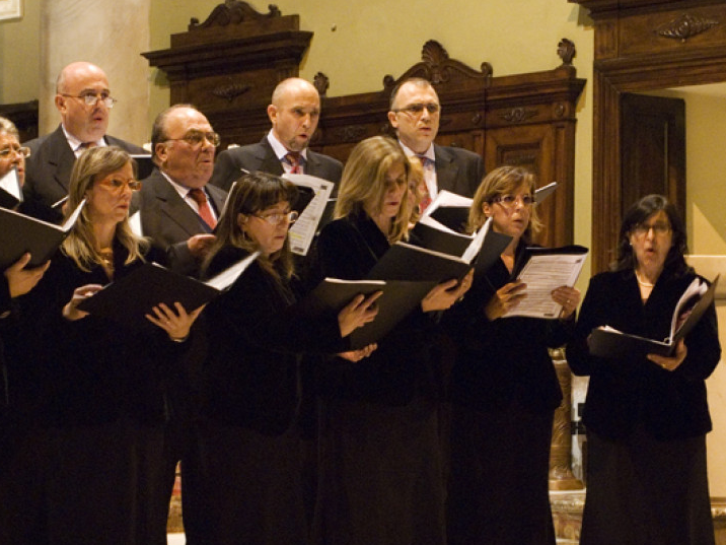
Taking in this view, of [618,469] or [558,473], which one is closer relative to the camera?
[618,469]

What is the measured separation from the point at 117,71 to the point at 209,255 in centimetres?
661

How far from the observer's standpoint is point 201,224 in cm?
522

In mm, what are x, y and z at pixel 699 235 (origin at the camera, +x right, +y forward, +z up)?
(2183, 11058, 237)

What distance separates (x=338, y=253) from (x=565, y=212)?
234 inches

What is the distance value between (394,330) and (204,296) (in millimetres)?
890

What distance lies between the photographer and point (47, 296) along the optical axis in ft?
14.5

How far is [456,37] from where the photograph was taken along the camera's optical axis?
37.2 feet

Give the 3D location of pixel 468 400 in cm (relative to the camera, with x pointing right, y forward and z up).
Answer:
(34, 540, -40)

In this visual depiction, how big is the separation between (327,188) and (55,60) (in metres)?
6.66

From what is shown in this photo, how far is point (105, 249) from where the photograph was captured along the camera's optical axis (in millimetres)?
4528

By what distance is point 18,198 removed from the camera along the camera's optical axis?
4.73 meters

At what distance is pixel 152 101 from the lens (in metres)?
13.4

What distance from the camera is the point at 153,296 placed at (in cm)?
416

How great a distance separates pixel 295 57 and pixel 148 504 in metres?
8.12

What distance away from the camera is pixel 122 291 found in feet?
13.4

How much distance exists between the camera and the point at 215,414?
4681 mm

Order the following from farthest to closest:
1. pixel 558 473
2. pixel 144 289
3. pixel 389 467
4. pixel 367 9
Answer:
pixel 367 9, pixel 558 473, pixel 389 467, pixel 144 289

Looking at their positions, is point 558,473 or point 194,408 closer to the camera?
point 194,408

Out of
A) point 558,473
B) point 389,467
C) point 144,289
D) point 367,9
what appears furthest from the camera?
point 367,9

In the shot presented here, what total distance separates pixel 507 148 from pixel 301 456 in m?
6.25

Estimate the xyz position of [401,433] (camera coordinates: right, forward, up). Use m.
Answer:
(0.11, 4.92, -0.46)
